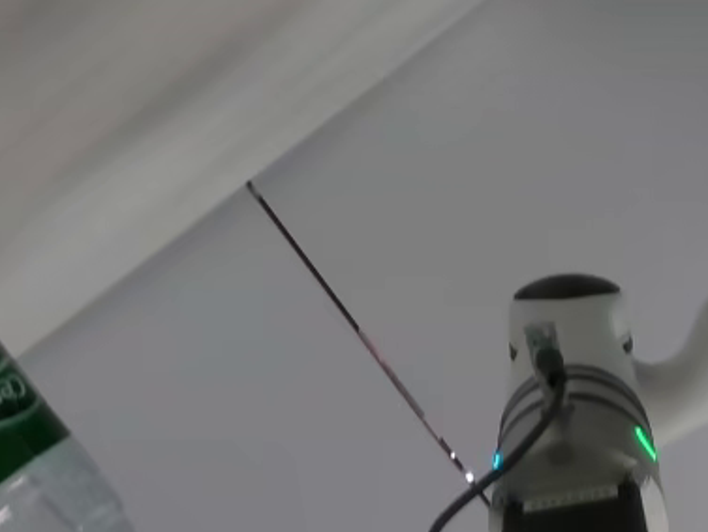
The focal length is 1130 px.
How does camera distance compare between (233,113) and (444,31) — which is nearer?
(233,113)

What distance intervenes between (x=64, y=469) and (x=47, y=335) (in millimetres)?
474

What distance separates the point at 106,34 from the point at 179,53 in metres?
0.070

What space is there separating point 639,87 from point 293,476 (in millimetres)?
364

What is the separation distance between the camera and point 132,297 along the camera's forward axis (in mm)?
824

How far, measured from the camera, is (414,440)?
31.96 inches

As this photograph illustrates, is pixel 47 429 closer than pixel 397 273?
Yes

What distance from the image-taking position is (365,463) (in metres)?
0.816

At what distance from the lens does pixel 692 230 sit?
2.539ft

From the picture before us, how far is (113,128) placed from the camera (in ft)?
1.398

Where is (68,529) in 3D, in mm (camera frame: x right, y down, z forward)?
(-90, 84, 363)

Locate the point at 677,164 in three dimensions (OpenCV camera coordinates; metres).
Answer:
(0.219, -0.069, 0.769)

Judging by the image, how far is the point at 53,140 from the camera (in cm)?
38.8

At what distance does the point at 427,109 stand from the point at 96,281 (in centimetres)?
25.0

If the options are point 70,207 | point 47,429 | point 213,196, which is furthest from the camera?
point 213,196

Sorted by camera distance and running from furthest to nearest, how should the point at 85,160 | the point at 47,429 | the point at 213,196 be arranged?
1. the point at 213,196
2. the point at 85,160
3. the point at 47,429

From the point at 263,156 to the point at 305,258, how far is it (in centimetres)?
10.0

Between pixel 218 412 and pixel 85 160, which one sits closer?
pixel 85 160

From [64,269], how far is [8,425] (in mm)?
275

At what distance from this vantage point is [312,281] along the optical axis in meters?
0.814

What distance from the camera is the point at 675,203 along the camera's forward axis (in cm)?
77.3

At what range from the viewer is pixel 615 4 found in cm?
76.4

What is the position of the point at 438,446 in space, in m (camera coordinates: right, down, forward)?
(0.061, 0.130, 0.812)
